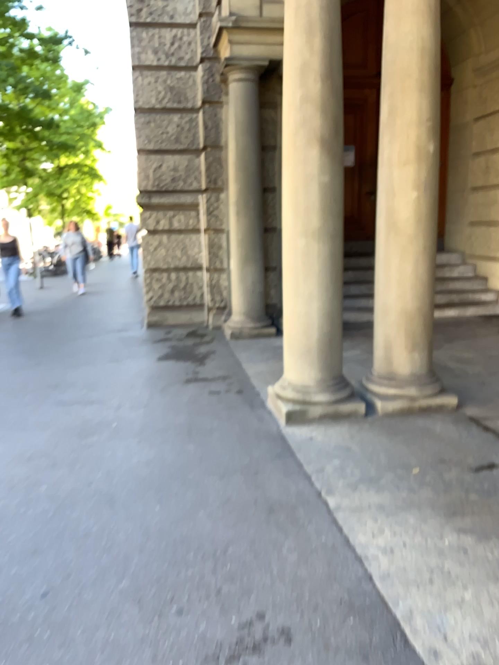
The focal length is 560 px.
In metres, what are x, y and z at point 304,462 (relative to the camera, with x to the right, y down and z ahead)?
(0.31, 0.75, 3.21)

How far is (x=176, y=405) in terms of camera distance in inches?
170

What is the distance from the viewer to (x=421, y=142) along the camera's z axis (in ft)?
12.2

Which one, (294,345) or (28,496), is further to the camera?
(294,345)

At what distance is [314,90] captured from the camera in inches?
140

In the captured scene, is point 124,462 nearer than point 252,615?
No

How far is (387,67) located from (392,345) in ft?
6.16

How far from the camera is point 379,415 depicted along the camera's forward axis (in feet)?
12.7

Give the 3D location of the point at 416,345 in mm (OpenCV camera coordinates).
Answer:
(1163, 105, 3947)

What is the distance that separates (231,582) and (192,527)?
1.52 ft

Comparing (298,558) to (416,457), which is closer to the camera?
(298,558)

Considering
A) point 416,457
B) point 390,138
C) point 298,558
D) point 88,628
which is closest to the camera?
point 88,628

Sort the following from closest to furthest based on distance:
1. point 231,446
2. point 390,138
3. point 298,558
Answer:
point 298,558 < point 231,446 < point 390,138

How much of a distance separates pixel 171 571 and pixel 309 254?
220 cm

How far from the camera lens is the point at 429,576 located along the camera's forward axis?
2.15 metres

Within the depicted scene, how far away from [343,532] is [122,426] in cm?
197

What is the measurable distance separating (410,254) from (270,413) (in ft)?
4.86

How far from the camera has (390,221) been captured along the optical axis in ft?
12.7

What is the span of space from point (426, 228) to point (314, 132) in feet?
3.24

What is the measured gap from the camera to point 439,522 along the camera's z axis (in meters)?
2.53

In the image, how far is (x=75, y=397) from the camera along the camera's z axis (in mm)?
4594

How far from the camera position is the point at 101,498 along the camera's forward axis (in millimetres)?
2898

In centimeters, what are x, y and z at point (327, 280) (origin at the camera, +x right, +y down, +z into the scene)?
(52, -34, 382)
